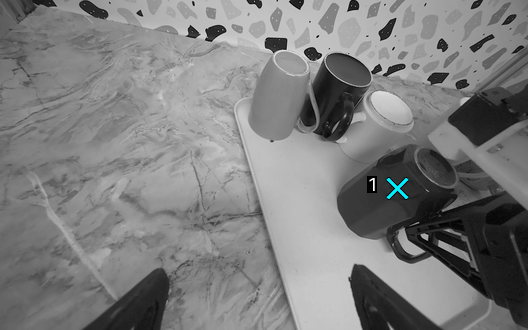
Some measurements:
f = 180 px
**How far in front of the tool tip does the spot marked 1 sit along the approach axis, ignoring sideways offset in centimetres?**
9.4 cm.

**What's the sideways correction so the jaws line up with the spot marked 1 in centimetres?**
13.5 cm to the right.

